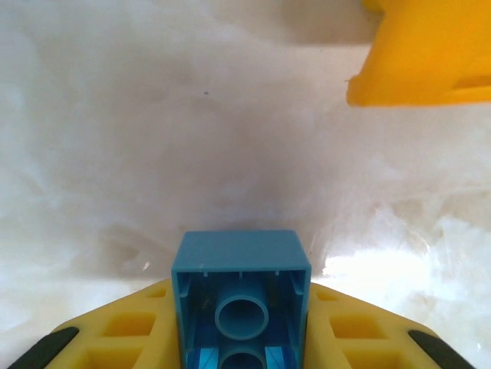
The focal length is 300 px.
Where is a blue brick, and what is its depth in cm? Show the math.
Pixel: (241, 282)
Endpoints: (175, 299), (308, 299)
Size in pixels = 308 - 175 = 133 px
Real size ≈ 3.0 cm
Depth = focal length × real size / size in pixels = 300 × 3.0 / 133 = 6.8 cm
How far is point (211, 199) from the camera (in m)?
0.097
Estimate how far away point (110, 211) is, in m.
0.098
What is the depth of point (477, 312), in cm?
10.9
